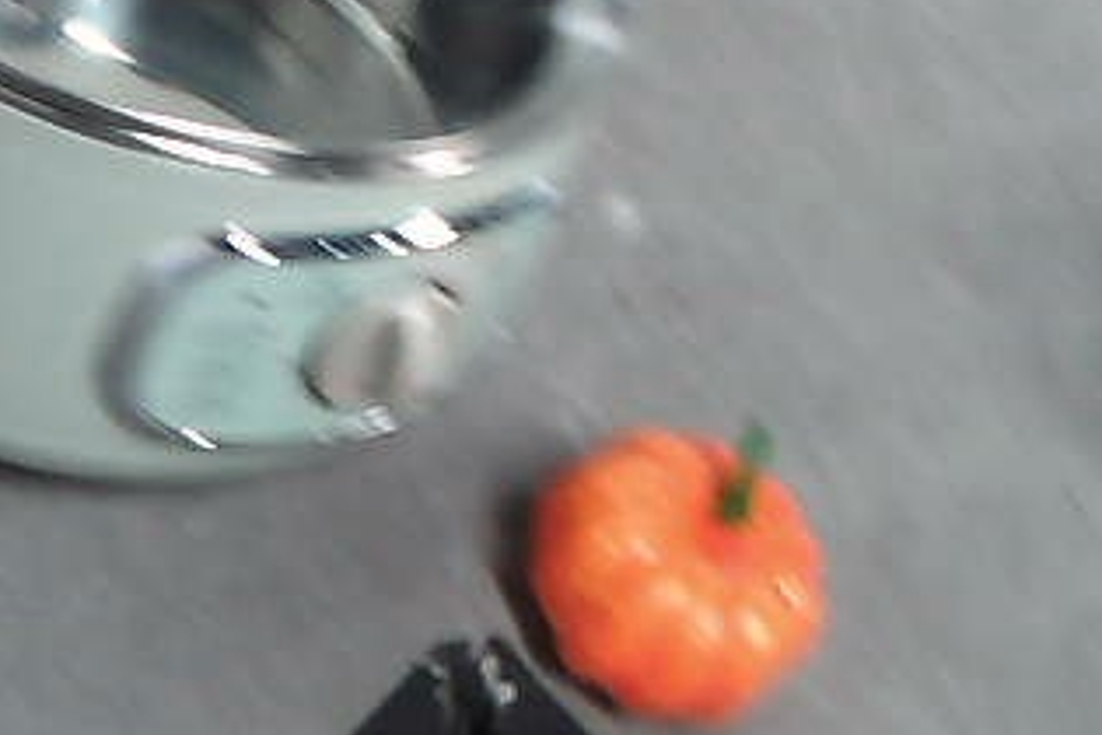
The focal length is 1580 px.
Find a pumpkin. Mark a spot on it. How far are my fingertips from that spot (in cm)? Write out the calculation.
Where the fingertips would meet: at (469, 693), depth: about 13.3 cm
Pumpkin: at (680, 572), depth: about 43.1 cm
Ahead = object depth - fingertip depth = 43.1 - 13.3 = 29.8 cm
Right of the fingertips: about 5.7 cm
Down from the fingertips: about 2.7 cm
Total distance = sqrt(ahead^2 + right^2 + down^2) = sqrt(29.8^2 + 5.7^2 + 2.7^2) = 30.5 cm
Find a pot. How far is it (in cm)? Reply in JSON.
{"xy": [78, 22], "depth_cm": 51.9}
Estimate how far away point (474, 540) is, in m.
0.469
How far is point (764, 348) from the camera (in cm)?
57.1
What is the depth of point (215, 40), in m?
0.524
